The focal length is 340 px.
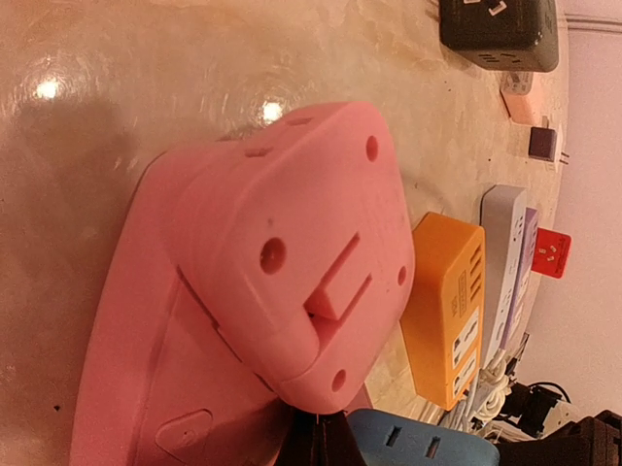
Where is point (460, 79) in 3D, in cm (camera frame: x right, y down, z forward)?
(8.9, -9.3, 18.0)

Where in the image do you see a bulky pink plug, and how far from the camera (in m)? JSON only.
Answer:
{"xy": [292, 244], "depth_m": 0.058}

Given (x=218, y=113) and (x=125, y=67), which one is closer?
(x=125, y=67)

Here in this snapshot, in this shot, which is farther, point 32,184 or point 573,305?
point 573,305

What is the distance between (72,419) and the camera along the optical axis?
7.8 centimetres

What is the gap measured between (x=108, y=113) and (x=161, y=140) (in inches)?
0.66

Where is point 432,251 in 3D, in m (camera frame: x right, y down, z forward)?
(0.058, 0.009, 0.158)

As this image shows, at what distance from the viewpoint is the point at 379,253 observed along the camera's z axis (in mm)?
79

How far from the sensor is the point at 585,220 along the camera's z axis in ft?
1.851

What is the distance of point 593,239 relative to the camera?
554 mm

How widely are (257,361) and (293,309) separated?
0.013 m

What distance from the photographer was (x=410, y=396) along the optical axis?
241 mm

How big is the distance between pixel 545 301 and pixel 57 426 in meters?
0.839

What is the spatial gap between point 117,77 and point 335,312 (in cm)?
7.7

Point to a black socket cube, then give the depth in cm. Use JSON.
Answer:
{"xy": [498, 29], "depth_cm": 13.1}

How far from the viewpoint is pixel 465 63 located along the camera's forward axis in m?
0.181

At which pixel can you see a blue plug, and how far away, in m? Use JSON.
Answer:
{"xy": [418, 446], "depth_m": 0.084}

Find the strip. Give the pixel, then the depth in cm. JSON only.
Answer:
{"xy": [116, 387], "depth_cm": 5.7}

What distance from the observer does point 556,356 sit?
0.628 meters

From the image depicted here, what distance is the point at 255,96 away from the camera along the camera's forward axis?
9.8 cm

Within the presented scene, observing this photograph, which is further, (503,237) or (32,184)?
(503,237)
